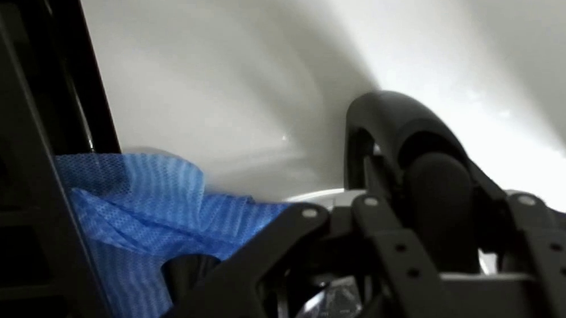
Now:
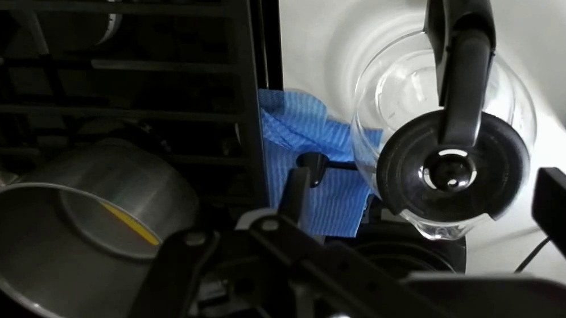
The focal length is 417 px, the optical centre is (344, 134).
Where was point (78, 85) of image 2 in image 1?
out of view
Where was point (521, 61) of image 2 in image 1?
[515, 69]
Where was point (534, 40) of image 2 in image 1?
[534, 34]
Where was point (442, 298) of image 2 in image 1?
on the gripper
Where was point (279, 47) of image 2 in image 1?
[96, 78]
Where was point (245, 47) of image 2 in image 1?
[5, 84]
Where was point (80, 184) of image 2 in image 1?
out of view
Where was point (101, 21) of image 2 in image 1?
out of view
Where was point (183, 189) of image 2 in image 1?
out of view
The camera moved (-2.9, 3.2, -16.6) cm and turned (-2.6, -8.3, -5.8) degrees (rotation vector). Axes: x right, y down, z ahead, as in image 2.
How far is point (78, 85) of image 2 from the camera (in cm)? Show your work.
Match in image 1: out of view, so can't triangulate
Depth ≈ 41.7 cm
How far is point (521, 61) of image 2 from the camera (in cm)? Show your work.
Match in image 1: (515, 69)
Lens distortion: small
Corrected for the turn = (515, 69) rotated by (2.6, 8.3, 5.8) degrees = (600, 66)
Parallax in x = 600 - 521 = 79 px
Pixels from centre = 600 - 344 = 256 px
Depth = (focal length × move right - pixels from centre × move ahead) / parallax = (417 × (-2.9) - 256 × (-16.6)) / 79 = (-1209.3 - (-4249.6)) / 79 = 3040.3 / 79 = 38.5 cm
